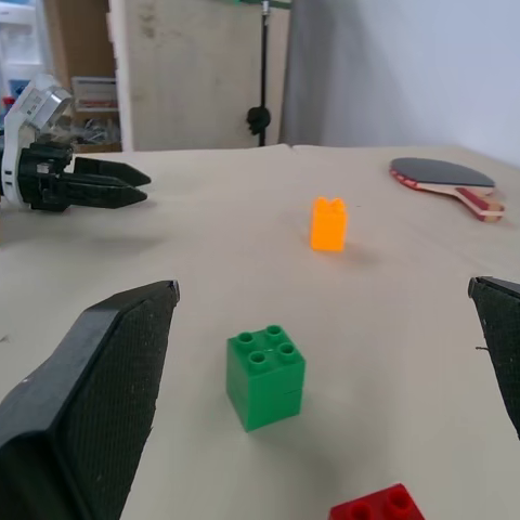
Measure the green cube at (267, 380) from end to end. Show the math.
True size: about 4.9 cm
Opposite edges: (250, 332), (281, 418)
Apparent size = sqrt((281 - 250)^2 + (418 - 332)^2) = 91 px
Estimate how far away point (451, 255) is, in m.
0.431
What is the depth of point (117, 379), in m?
0.070
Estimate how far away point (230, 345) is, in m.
0.221
